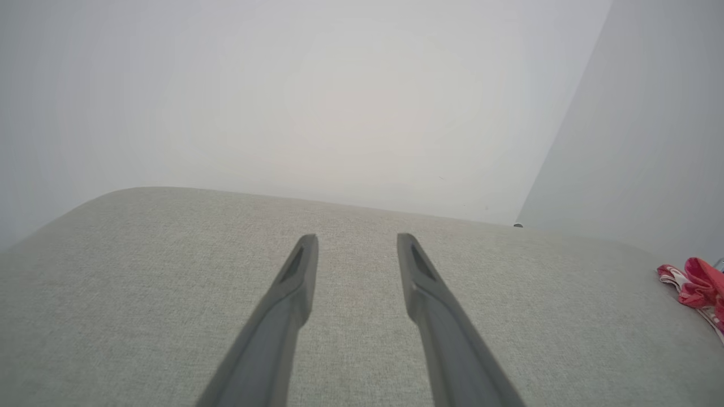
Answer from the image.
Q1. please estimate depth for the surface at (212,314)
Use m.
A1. 0.241 meters

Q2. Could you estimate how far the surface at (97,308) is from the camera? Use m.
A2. 0.231 meters

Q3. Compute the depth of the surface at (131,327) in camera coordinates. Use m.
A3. 0.220 meters

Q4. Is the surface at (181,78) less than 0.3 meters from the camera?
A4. No

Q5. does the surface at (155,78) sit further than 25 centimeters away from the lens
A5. Yes

